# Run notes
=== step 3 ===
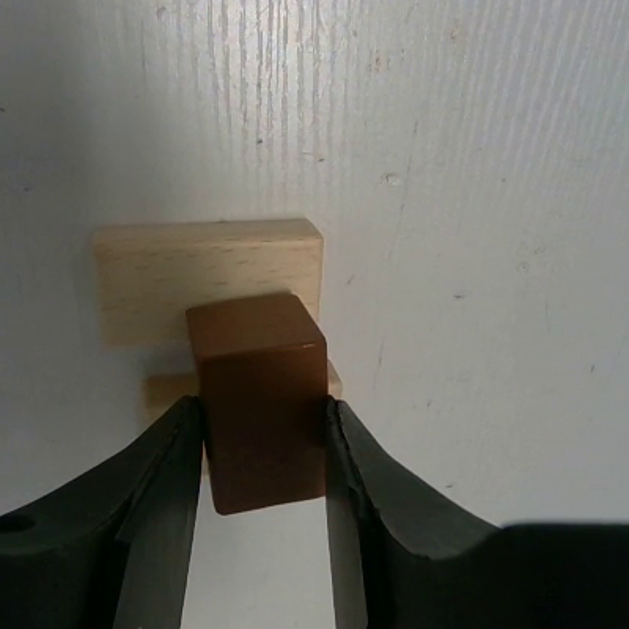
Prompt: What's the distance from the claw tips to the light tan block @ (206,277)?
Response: 3.6 centimeters

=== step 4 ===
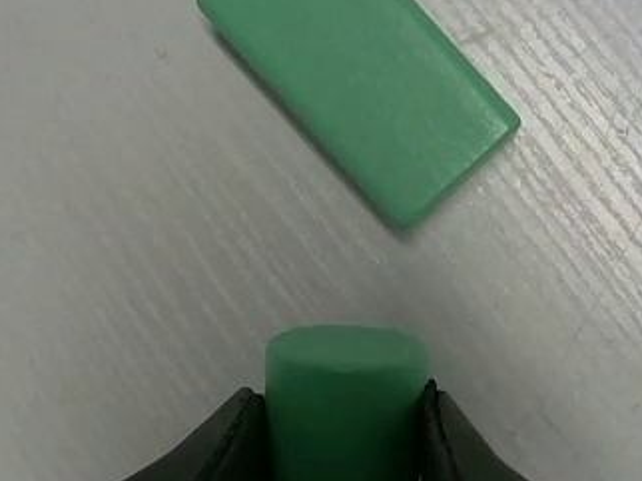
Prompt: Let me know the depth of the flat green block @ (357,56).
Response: 14.4 centimeters

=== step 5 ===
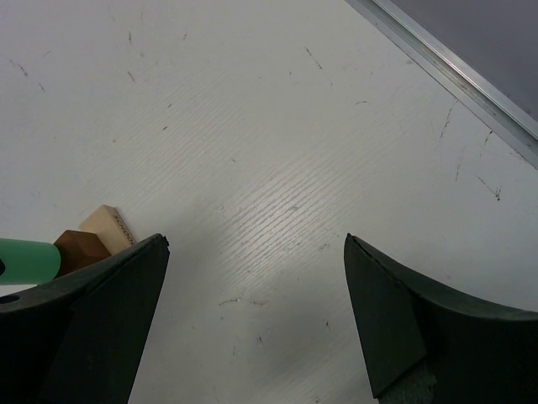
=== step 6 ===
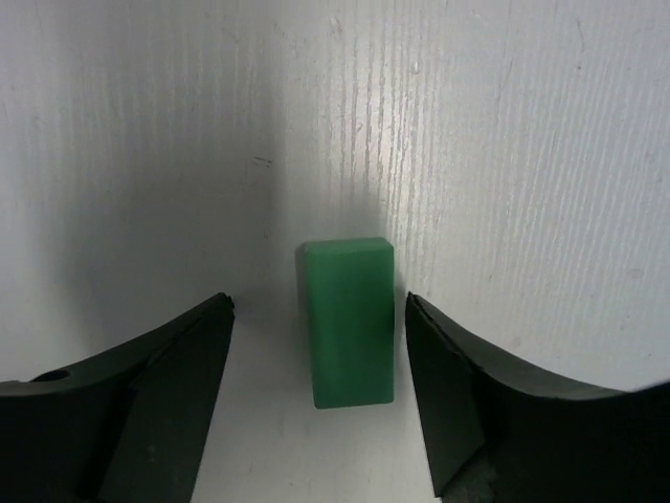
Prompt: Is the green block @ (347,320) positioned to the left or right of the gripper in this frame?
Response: right

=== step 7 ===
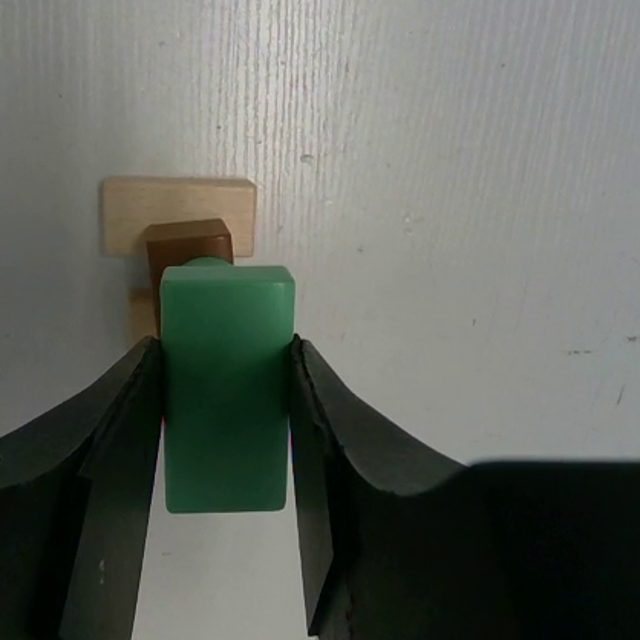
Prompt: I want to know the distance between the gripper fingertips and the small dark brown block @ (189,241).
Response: 6.9 centimeters

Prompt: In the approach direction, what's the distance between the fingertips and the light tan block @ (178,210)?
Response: 8.9 centimeters

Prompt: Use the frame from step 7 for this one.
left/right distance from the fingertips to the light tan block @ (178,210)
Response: left by 2.3 centimeters

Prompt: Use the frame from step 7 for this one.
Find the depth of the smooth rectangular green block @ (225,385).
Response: 13.8 centimeters

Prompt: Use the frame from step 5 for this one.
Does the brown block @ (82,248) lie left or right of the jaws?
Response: left

